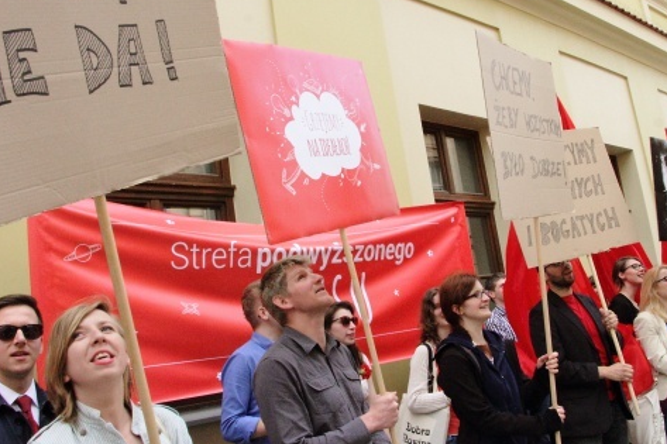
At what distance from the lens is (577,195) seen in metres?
5.10

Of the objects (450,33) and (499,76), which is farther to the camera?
(450,33)

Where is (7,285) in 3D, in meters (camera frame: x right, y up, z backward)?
(-1.48, -0.29, -3.94)

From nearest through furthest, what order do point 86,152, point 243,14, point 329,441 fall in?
1. point 86,152
2. point 329,441
3. point 243,14

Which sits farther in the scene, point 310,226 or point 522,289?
point 522,289

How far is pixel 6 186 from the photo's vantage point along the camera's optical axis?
1791 mm

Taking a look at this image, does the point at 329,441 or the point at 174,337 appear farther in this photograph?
the point at 174,337

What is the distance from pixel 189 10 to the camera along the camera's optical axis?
7.32 ft

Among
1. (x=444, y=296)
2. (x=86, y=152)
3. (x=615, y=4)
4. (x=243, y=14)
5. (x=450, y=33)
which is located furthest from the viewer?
(x=615, y=4)

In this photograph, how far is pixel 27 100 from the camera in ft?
6.11

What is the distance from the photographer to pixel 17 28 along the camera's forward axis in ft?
6.18

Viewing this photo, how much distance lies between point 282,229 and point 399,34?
3847 millimetres

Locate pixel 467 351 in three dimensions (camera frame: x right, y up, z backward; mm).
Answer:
(590, -570, -3711)

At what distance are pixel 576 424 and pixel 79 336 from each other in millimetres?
2689

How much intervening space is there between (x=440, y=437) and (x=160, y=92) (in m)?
2.77

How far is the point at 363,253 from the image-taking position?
487 centimetres

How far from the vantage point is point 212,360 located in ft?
13.5

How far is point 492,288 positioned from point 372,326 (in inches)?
67.1

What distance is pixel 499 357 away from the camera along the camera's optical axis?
3.89 m

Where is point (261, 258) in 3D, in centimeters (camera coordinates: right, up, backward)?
(-37, -19, -438)

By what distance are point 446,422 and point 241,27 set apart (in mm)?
2748

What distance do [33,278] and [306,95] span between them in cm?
139

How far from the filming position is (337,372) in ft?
10.1
